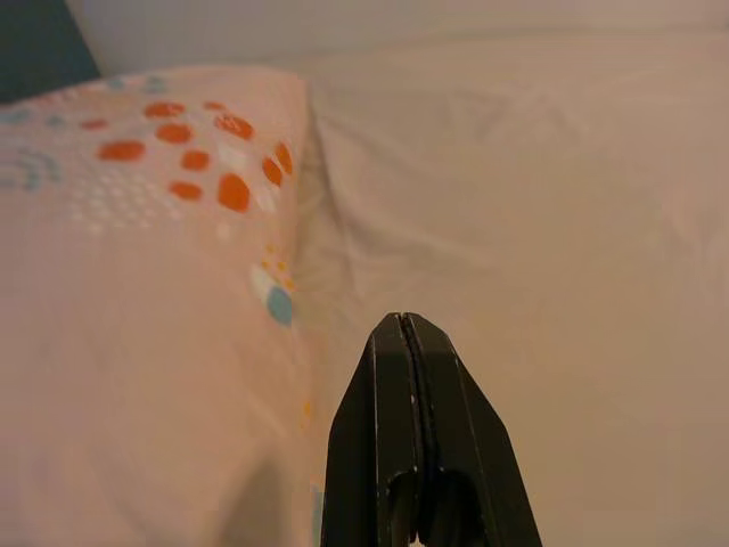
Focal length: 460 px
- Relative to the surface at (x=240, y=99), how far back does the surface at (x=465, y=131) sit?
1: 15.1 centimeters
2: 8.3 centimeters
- 1
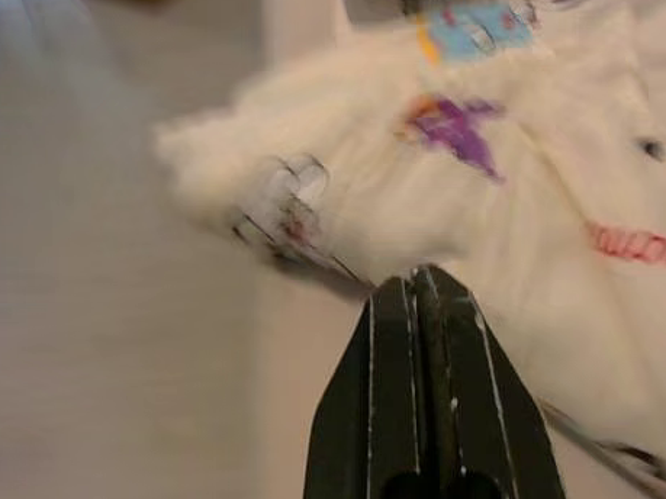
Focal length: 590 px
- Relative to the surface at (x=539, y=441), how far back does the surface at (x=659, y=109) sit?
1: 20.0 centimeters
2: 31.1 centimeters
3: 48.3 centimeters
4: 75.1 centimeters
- 3
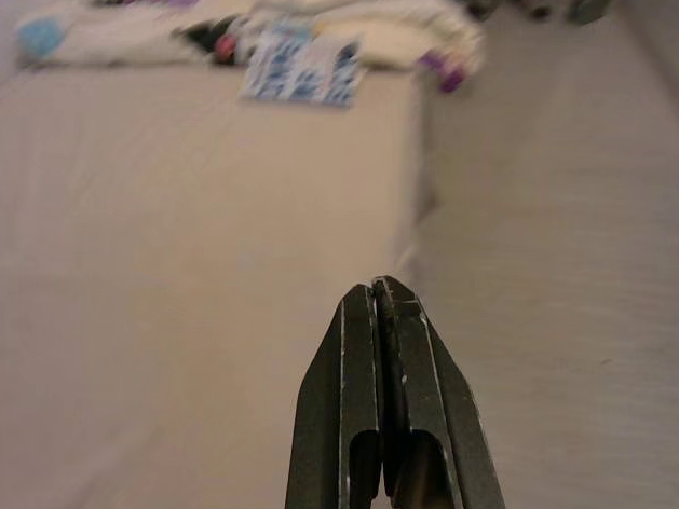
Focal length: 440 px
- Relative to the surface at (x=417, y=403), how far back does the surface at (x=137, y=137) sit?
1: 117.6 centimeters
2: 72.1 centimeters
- 2
